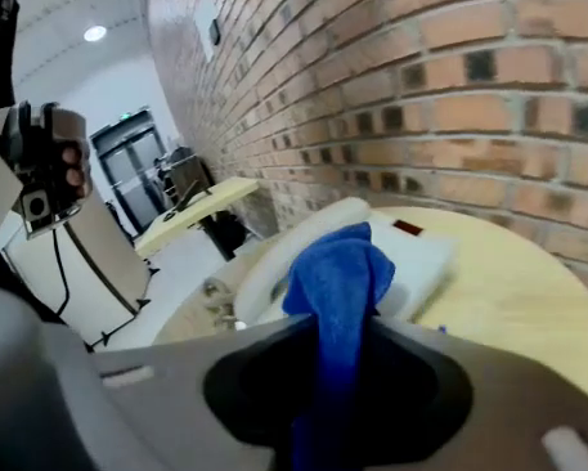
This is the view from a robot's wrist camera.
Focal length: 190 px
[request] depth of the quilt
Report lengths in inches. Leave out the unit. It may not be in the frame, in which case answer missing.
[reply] missing
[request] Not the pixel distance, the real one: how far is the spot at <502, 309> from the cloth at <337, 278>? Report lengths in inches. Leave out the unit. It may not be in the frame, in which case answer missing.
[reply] 7.7
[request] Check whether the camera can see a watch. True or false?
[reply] false
